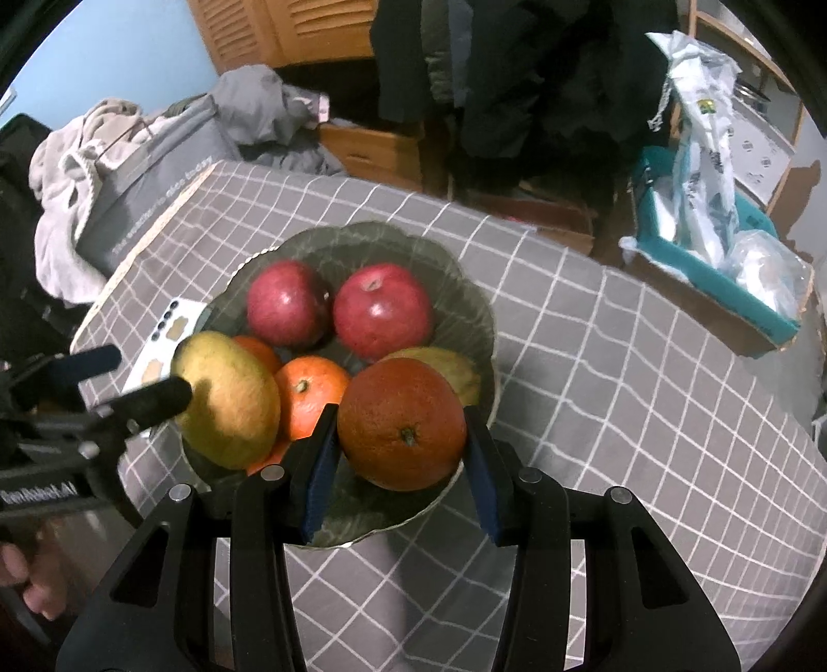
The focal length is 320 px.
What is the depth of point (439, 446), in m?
0.088
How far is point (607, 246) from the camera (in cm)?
44.8
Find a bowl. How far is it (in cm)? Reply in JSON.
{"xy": [363, 509], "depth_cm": 16.6}
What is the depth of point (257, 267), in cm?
26.0
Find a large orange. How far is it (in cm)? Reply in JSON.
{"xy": [403, 432], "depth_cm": 8.5}
